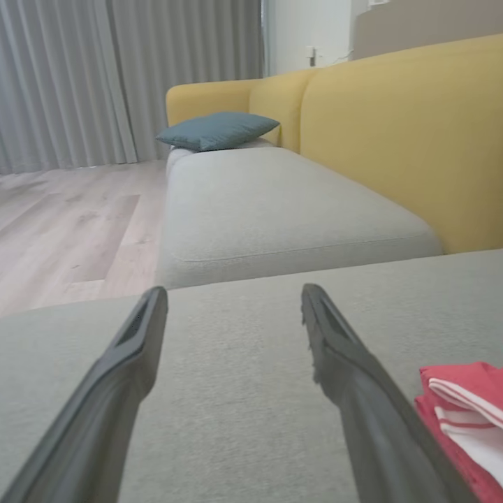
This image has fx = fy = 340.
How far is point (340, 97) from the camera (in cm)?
112.0
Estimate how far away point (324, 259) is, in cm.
61.9
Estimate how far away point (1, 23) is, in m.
2.919
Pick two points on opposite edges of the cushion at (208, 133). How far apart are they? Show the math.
True size ≈ 58.3 cm
Edges: (164, 142), (274, 120)
Size in pixels = √((274 − 164)² + (142 − 120)²) = 112 px
